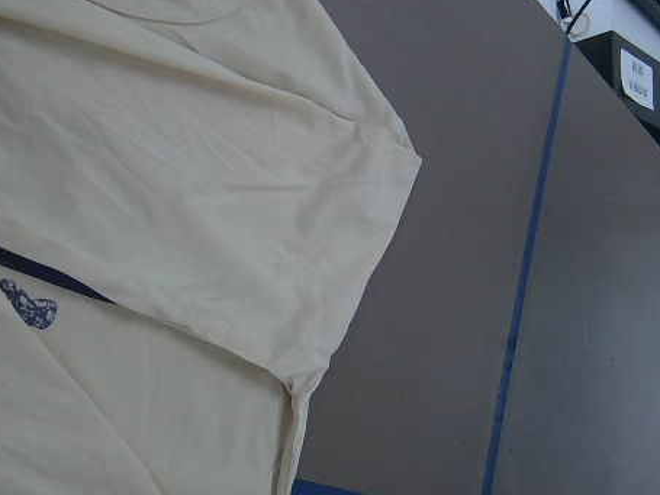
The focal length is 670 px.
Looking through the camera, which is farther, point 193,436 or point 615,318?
point 615,318

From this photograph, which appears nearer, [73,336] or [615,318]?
[73,336]

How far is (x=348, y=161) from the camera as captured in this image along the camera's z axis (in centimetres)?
38.1

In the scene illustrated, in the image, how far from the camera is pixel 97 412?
0.906 ft

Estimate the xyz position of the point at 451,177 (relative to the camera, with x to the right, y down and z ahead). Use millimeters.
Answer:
(81, -46, 452)

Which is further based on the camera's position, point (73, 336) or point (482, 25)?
point (482, 25)

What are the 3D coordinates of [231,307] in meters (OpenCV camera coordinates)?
(-0.047, 0.028, 0.322)

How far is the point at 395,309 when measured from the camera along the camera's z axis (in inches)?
15.95

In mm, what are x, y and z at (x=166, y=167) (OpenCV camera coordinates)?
(-74, -36, 308)

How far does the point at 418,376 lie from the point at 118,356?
196 millimetres

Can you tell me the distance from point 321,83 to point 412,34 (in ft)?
0.31

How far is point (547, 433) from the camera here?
0.51 meters

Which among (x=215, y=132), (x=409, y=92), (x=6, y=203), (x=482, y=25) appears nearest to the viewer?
(x=6, y=203)

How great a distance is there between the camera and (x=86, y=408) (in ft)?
0.90

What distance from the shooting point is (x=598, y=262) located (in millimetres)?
580

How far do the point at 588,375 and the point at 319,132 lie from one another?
1.089 ft

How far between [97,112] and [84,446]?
0.14 meters

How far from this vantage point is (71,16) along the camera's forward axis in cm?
28.6

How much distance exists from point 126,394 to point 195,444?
4.1cm

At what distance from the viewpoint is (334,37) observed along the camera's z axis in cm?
38.5

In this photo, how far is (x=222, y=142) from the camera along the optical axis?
1.085 ft

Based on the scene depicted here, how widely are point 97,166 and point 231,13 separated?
0.11m

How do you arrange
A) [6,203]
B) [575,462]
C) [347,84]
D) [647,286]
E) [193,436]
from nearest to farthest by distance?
[6,203]
[193,436]
[347,84]
[575,462]
[647,286]
